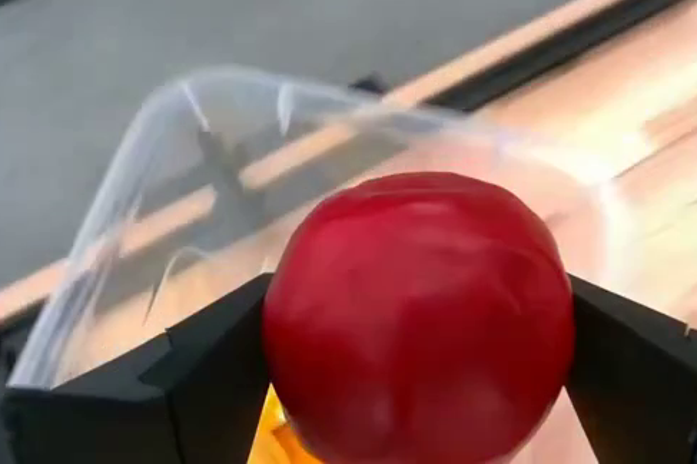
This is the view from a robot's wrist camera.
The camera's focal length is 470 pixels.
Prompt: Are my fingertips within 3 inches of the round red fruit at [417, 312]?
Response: Yes

